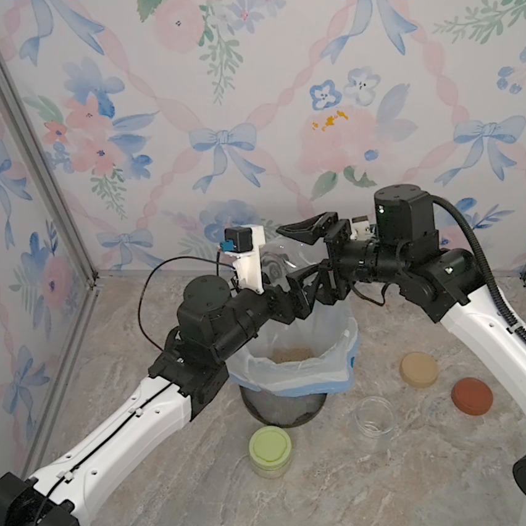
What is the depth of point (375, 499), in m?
0.869
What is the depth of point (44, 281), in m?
1.069
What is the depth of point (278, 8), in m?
0.799
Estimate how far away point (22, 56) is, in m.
0.848
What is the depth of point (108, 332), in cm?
111.8
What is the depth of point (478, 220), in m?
1.145
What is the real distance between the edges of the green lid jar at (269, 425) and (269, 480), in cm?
10.1
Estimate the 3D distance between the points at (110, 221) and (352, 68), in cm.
66.1
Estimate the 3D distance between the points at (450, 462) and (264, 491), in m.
0.370
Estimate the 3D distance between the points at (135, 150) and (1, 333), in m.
0.466
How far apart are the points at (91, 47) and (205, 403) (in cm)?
70.1
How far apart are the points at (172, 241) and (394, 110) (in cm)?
61.2
